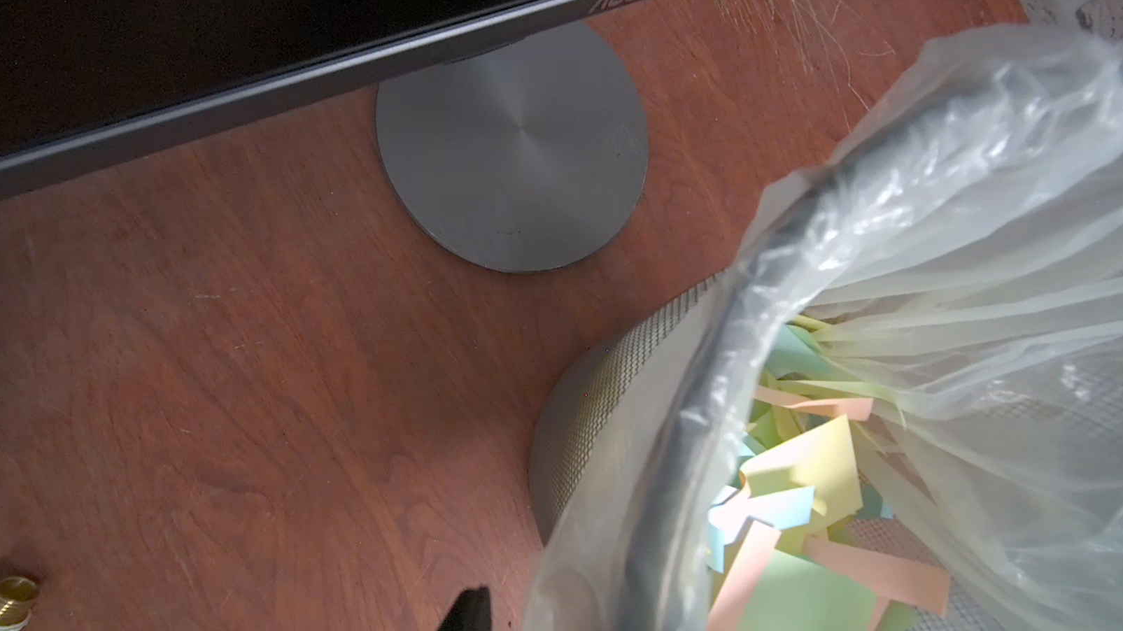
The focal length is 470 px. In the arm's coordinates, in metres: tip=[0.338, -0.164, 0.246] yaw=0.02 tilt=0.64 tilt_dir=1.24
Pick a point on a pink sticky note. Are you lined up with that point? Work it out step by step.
Pink sticky note: at (880, 572)
Going straight down, the gripper lands at: (573, 593)
Error right in the image ≈ 0.162 m
Error up in the image ≈ -0.038 m (measured in the arm's xy plane; from this camera angle, the point appears above the landing spot)
Image right, in the arm's axes = (cos(yaw), sin(yaw)) = (cos(0.02), sin(0.02)) = (1.000, 0.020)
Image up, in the arm's axes = (-sin(yaw), cos(yaw)) = (-0.020, 1.000)
Move = error right * image right + error up * image up = 0.162 * (1.000, 0.020) + (-0.038) * (-0.020, 1.000) = (0.163, -0.035) m
Goal = tip + move = (0.338, -0.164) + (0.163, -0.035) = (0.501, -0.199) m
Length of the move = sqrt(0.163^2 + (-0.035)^2) = 0.167 m
Lined up (within 0.02 m)? 0.167 >= 0.02, so no
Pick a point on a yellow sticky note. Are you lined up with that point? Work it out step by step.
Yellow sticky note: at (814, 458)
Going straight down, the gripper lands at: (573, 593)
Error right in the image ≈ 0.129 m
Error up in the image ≈ 0.010 m
Image right, in the arm's axes = (cos(yaw), sin(yaw)) = (cos(0.02), sin(0.02)) = (1.000, 0.020)
Image up, in the arm's axes = (-sin(yaw), cos(yaw)) = (-0.020, 1.000)
Move = error right * image right + error up * image up = 0.129 * (1.000, 0.020) + 0.010 * (-0.020, 1.000) = (0.129, 0.013) m
Goal = tip + move = (0.338, -0.164) + (0.129, 0.013) = (0.467, -0.151) m
Length of the move = sqrt(0.129^2 + 0.013^2) = 0.130 m
Lined up (within 0.02 m)? 0.130 >= 0.02, so no
